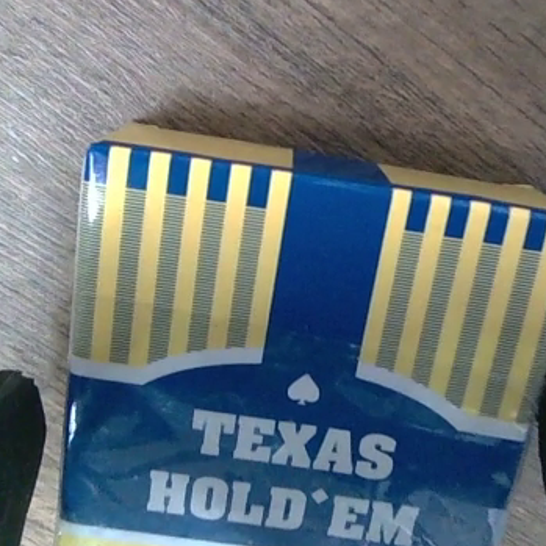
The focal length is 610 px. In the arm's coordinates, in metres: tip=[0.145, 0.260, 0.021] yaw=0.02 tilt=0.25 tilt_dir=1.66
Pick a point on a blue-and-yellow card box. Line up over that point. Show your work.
Blue-and-yellow card box: pixel (310, 340)
Where the gripper would land: (288, 408)
Error right in the image ≈ 0.003 m
Error up in the image ≈ 0.016 m
Image right, in the arm's axes = (cos(yaw), sin(yaw)) = (cos(0.02), sin(0.02)) = (1.000, 0.020)
Image up, in the arm's axes = (-sin(yaw), cos(yaw)) = (-0.020, 1.000)
Move = error right × image right + error up × image up = 0.003 × (1.000, 0.020) + 0.016 × (-0.020, 1.000) = (0.003, 0.016) m
Goal = tip + move = (0.145, 0.260) + (0.003, 0.016) = (0.148, 0.276) m
Length of the move = √(0.003² + 0.016²) = 0.016 m
Lined up before the move (within 0.02 m)? 0.016 < 0.02, so yes
